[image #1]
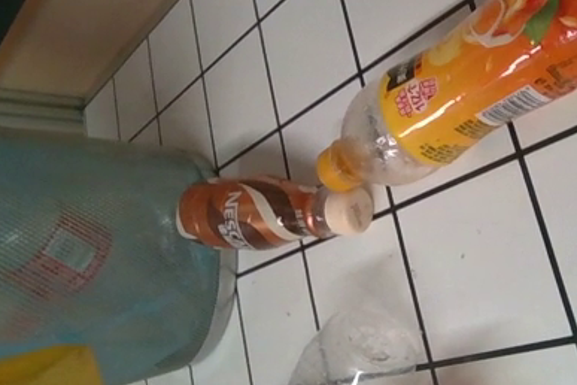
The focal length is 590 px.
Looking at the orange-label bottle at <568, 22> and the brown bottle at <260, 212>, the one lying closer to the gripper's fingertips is the orange-label bottle.
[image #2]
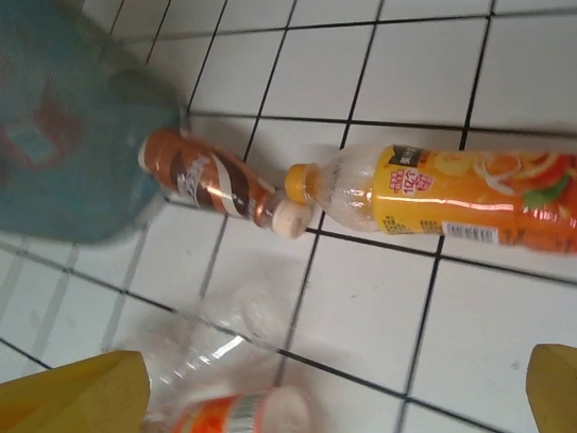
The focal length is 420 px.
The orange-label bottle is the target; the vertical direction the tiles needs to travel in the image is down.
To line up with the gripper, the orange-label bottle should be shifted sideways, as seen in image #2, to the left.
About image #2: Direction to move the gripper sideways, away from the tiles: left.
